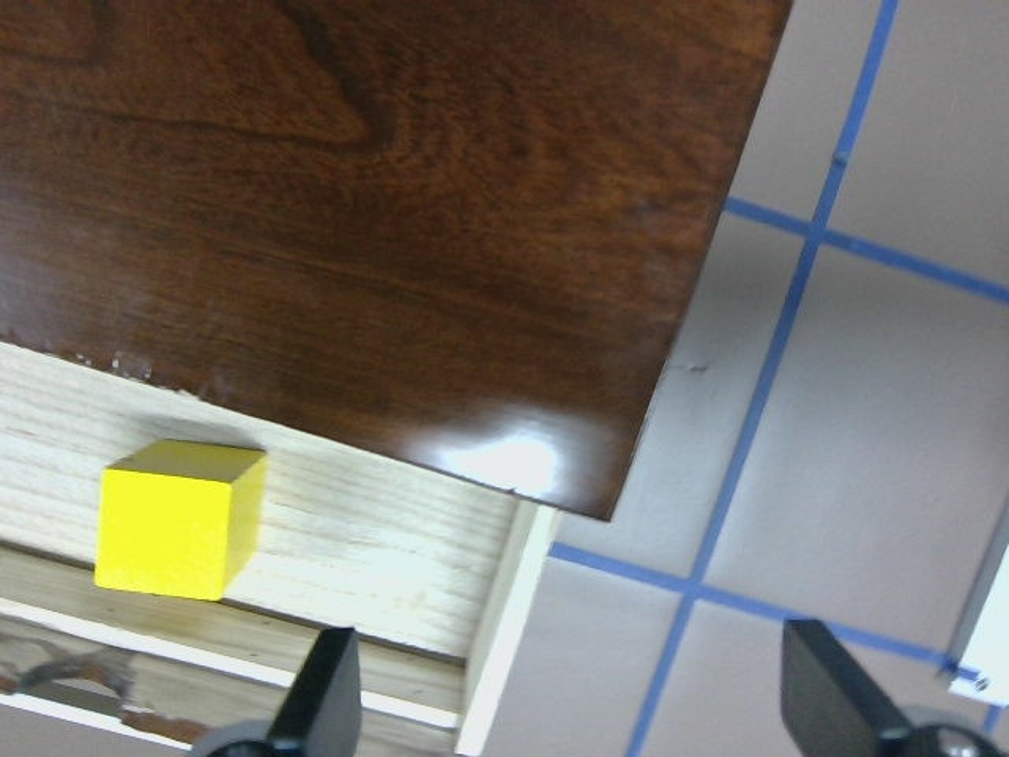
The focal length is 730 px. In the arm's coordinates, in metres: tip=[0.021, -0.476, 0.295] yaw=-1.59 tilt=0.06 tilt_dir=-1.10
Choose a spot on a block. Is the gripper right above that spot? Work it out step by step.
Block: pixel (180, 500)
Going straight down, the gripper lands at: (532, 523)
Gap right in the picture ≈ -0.136 m
Gap up in the picture ≈ 0.002 m
Picture right, in the arm's axes = (cos(yaw), sin(yaw)) = (cos(-1.59), sin(-1.59)) = (-0.019, -1.000)
Picture up, in the arm's axes = (-sin(yaw), cos(yaw)) = (1.000, -0.019)
Move = gap right * picture right + gap up * picture up = -0.136 * (-0.019, -1.000) + 0.002 * (1.000, -0.019) = (0.005, 0.136) m
New position = tip + move = (0.021, -0.476) + (0.005, 0.136) = (0.026, -0.340) m
Length of the move = sqrt(0.005^2 + 0.136^2) = 0.136 m
Lined up (within 0.02 m)? 0.136 >= 0.02, so no
